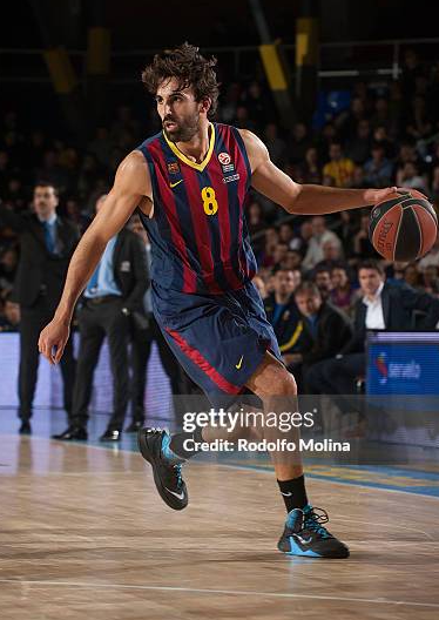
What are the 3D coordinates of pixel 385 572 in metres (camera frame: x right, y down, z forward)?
(0.63, 1.00, 4.93)

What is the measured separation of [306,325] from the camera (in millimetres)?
11147

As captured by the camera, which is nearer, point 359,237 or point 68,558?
point 68,558

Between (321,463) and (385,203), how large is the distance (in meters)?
4.25

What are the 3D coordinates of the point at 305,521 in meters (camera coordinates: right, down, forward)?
(0.36, 0.88, 5.36)

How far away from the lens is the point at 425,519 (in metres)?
6.43

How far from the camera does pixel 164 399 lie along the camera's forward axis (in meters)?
11.9

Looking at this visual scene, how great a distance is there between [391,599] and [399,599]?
0.03m

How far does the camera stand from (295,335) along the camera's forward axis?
36.7 ft

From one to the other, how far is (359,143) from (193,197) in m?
12.1

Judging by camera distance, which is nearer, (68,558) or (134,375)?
(68,558)

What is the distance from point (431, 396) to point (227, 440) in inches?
181

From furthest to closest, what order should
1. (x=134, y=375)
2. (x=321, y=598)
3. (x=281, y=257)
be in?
(x=281, y=257) → (x=134, y=375) → (x=321, y=598)

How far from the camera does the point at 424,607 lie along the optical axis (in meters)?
4.27

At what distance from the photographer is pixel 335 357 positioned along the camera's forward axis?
35.7 feet

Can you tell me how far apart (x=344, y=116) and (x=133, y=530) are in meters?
12.9

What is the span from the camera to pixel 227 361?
17.5ft

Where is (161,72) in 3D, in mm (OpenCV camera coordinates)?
(-246, -1006, 5451)

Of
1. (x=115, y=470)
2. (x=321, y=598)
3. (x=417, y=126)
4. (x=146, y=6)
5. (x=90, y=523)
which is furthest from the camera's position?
(x=146, y=6)

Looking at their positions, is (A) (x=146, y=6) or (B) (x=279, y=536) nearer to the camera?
(B) (x=279, y=536)

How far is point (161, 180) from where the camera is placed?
5.44 meters

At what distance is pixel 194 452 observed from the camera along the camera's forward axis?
576cm

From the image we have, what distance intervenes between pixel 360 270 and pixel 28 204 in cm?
1012
